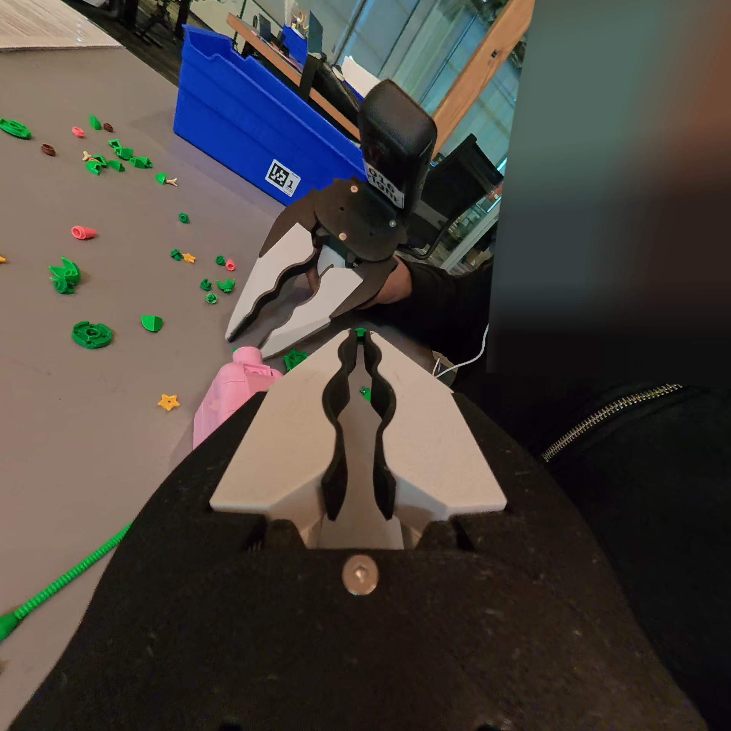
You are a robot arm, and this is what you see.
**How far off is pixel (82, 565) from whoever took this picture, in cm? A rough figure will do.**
~11 centimetres.

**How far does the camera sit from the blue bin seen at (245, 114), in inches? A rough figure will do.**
~15 inches.

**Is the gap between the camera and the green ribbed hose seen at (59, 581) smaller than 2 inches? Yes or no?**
No.

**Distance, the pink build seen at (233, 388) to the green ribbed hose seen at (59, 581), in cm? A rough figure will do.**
~9 centimetres.

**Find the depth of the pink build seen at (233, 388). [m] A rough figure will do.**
~0.14 metres.

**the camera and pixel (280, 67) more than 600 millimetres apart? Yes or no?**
Yes.

